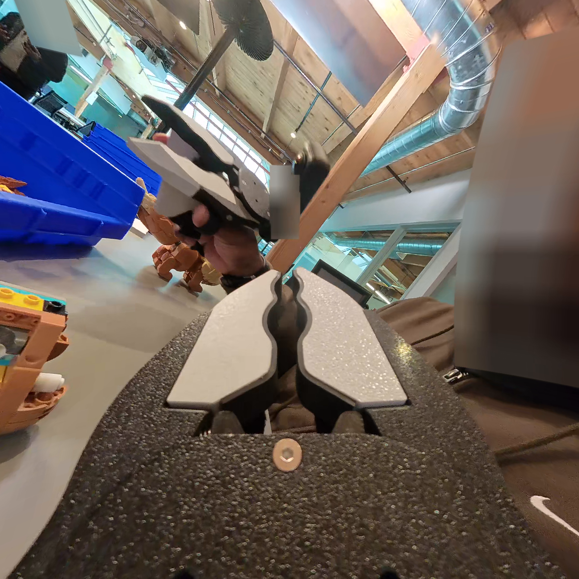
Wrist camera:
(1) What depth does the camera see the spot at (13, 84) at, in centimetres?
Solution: Roughly 243.0 cm
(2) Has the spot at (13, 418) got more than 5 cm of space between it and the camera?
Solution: Yes
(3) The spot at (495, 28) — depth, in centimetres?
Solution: Roughly 138.5 cm
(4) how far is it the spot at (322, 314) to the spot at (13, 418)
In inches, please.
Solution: Roughly 5.1 in
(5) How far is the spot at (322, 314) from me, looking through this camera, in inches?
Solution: Roughly 3.7 in
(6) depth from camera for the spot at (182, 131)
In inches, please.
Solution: Roughly 9.3 in
